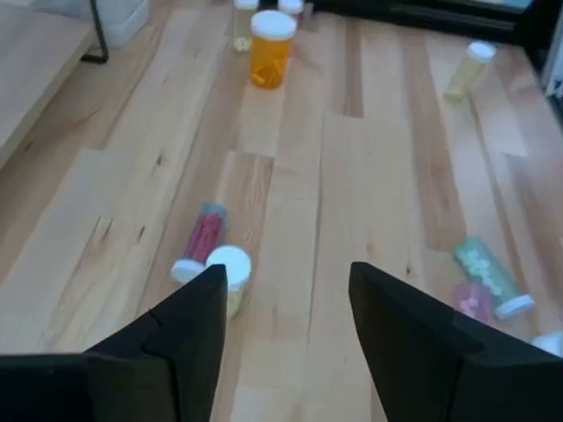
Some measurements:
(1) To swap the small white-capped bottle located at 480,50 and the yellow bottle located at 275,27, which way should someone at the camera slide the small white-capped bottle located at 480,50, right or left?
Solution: left
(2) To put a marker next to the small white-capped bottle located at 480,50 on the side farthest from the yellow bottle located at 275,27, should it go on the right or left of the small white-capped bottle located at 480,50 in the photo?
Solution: right
